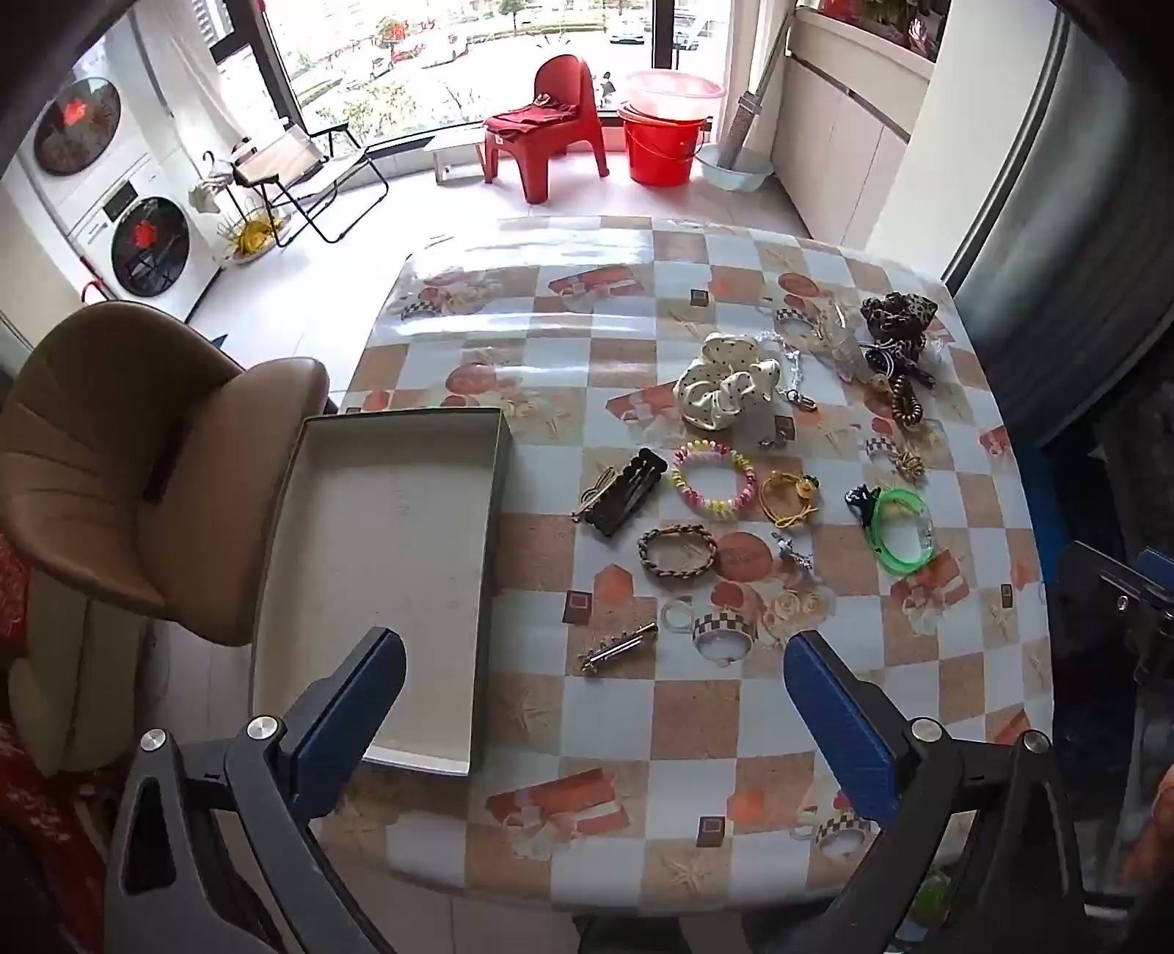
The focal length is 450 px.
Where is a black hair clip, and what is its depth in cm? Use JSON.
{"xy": [617, 494], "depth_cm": 36.5}
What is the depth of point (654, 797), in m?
0.276
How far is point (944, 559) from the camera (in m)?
0.333
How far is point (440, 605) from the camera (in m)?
0.337
